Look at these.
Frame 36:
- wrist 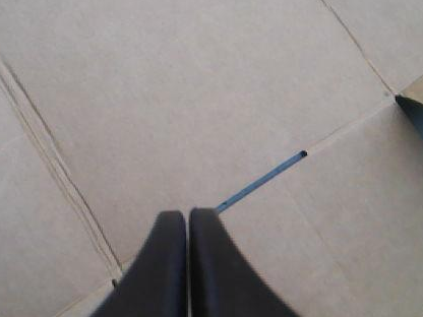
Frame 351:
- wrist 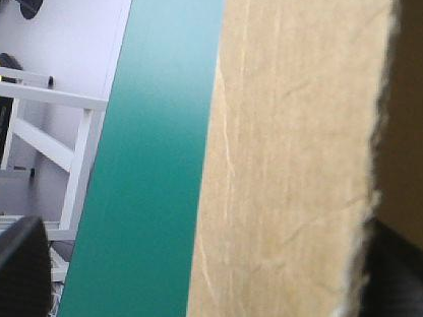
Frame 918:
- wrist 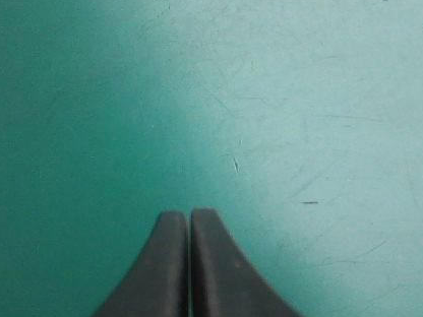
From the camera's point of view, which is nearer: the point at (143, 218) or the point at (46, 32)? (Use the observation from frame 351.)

the point at (143, 218)

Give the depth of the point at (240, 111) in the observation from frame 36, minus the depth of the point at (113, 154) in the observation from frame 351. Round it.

-32 cm

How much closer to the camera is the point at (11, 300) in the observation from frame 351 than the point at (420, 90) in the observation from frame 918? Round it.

23 cm

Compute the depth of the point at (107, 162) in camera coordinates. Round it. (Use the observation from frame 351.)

61 cm

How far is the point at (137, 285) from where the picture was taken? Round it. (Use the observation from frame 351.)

53 cm

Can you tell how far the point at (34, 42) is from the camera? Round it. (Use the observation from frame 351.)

345 cm

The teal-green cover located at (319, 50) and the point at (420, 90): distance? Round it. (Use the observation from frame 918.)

7 cm

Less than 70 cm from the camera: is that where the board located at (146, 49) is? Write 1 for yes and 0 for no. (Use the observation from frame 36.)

1

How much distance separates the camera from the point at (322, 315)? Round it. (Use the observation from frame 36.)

27 cm

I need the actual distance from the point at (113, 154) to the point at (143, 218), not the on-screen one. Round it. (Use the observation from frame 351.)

11 cm

